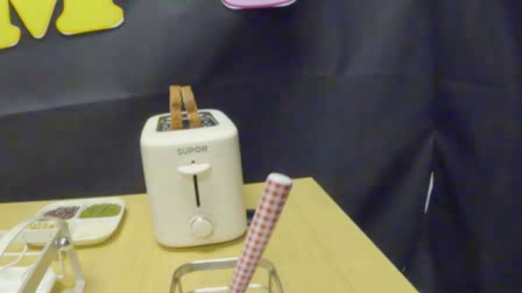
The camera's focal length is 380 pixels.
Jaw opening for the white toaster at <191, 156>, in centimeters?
11.7
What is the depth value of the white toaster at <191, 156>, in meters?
0.433
